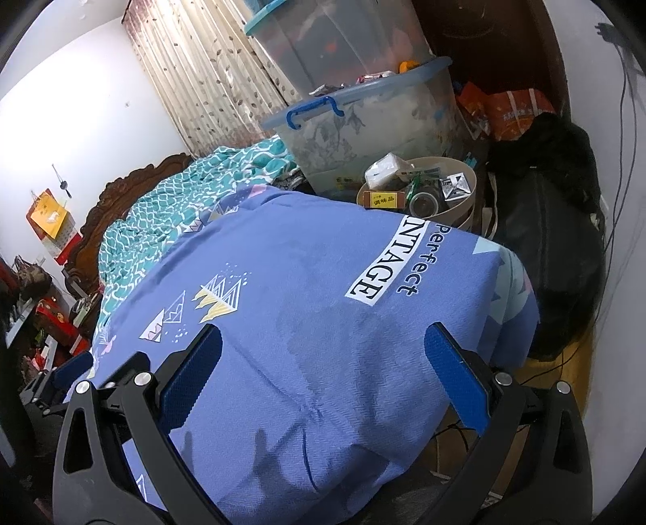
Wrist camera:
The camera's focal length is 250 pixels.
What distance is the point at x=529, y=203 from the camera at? About 18.6 inches
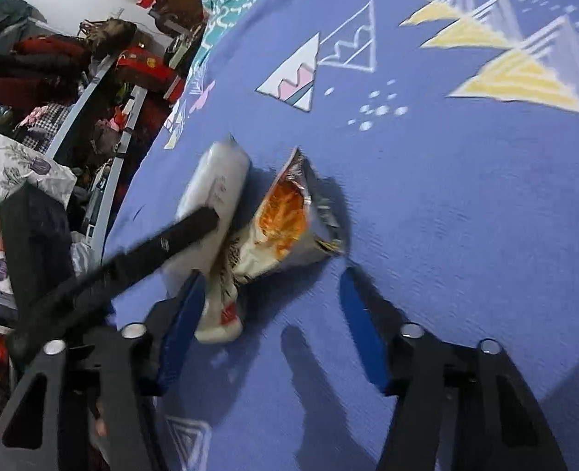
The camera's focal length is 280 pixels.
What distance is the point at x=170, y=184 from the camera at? About 14.8 inches
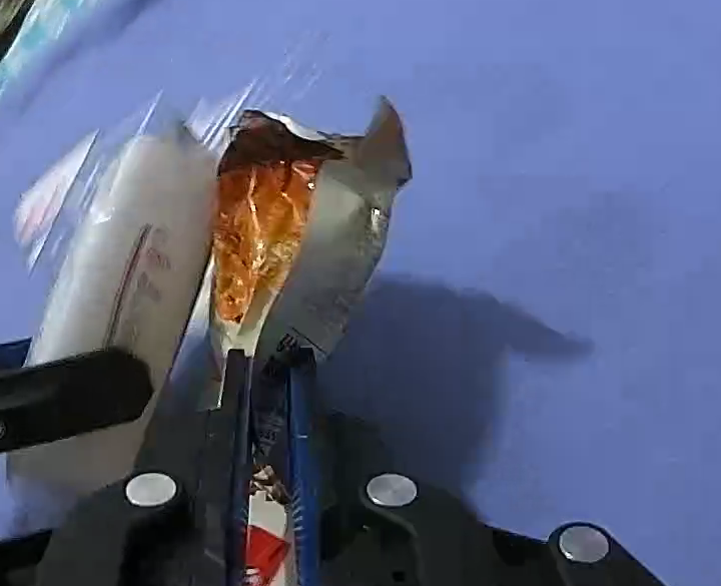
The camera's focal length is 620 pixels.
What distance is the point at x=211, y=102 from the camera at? About 12.1 inches
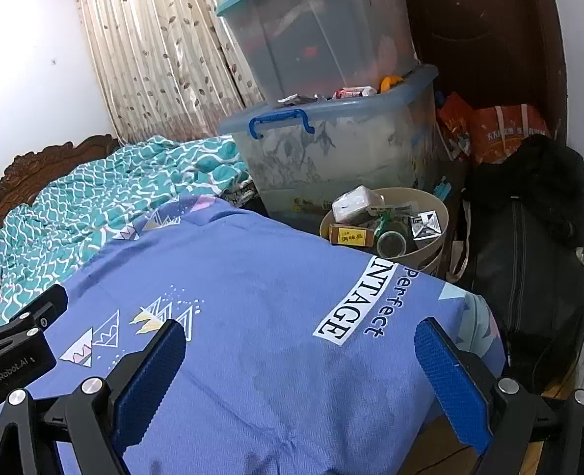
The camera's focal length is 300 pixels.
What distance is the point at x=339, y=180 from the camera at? About 24.7 inches
